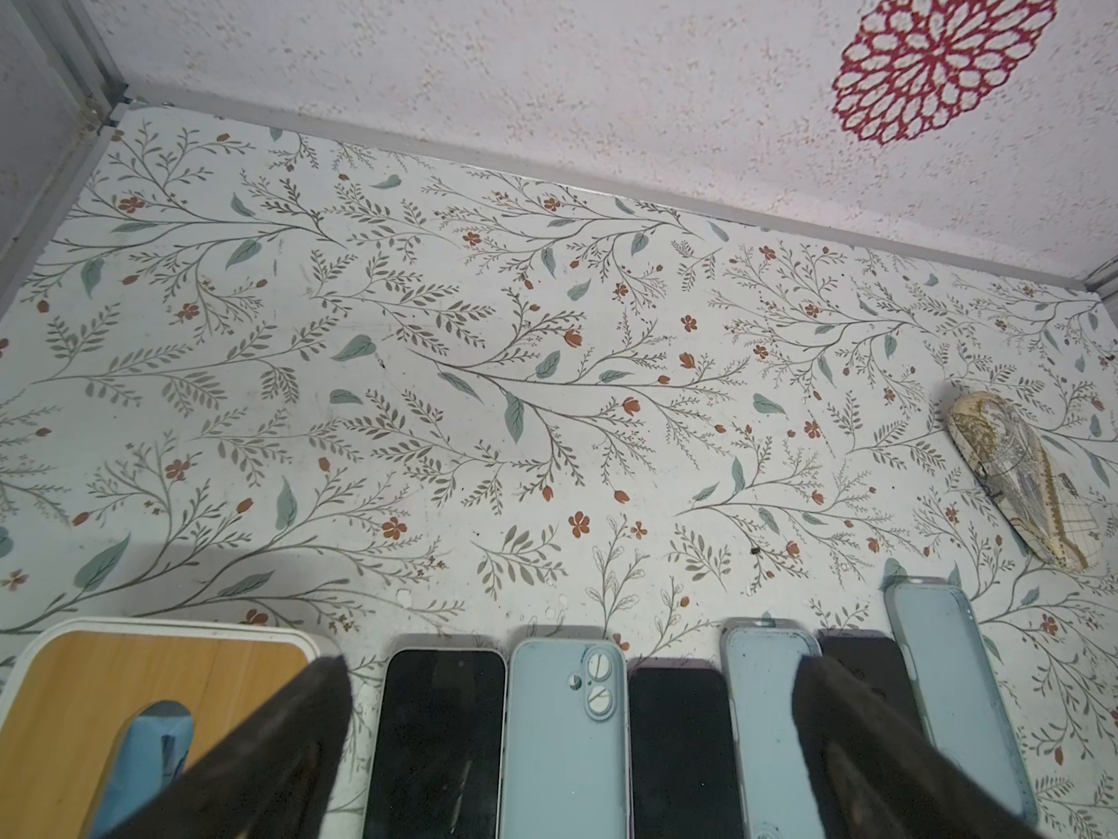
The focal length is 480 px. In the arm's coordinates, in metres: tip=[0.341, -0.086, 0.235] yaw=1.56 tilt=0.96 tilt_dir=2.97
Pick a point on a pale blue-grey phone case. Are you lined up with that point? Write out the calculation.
Pale blue-grey phone case: pixel (562, 789)
Going straight down, the gripper lands at: (499, 673)
Gap right in the picture ≈ 0.041 m
Gap up in the picture ≈ -0.057 m
Picture right, in the arm's axes = (cos(yaw), sin(yaw)) = (cos(1.56), sin(1.56)) = (0.011, 1.000)
Picture up, in the arm's axes = (-sin(yaw), cos(yaw)) = (-1.000, 0.011)
Move = gap right × picture right + gap up × picture up = 0.041 × (0.011, 1.000) + (-0.057) × (-1.000, 0.011) = (0.057, 0.040) m
Target = tip + move = (0.341, -0.086) + (0.057, 0.040) = (0.398, -0.046) m
Length of the move = √(0.057² + 0.040²) = 0.070 m
Lined up (within 0.02 m)? 0.070 ≥ 0.02, so no
